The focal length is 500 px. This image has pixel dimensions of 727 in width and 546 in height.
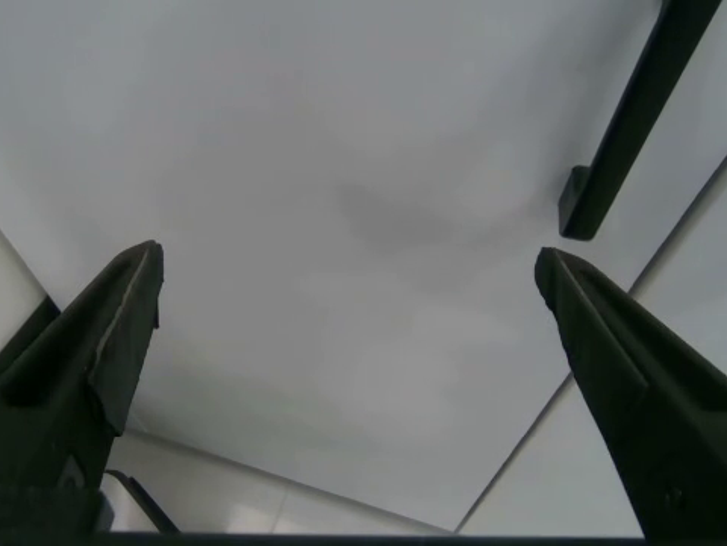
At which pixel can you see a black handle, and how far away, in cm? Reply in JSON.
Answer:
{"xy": [629, 123], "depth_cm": 15.9}

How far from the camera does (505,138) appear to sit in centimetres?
20.0

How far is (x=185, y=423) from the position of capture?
562 mm

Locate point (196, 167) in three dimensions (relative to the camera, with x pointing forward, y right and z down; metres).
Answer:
(0.258, -0.090, -0.056)

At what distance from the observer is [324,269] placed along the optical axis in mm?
289

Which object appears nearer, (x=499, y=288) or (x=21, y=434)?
(x=21, y=434)

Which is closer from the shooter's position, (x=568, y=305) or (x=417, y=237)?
(x=568, y=305)

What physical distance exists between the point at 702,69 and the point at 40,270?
0.437 m

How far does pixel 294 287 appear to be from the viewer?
310 mm

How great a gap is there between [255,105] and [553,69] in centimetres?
12.3

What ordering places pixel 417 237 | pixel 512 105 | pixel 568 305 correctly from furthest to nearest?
pixel 417 237
pixel 512 105
pixel 568 305

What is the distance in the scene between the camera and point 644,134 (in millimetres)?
161

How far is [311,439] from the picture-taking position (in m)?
0.477

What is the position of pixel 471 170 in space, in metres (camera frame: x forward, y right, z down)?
(0.214, 0.045, -0.043)

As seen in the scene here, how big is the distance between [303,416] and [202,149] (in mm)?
276

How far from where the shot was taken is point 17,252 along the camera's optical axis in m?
0.374

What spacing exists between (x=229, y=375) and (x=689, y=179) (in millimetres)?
357

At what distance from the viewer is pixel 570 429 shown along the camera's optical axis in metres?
0.329
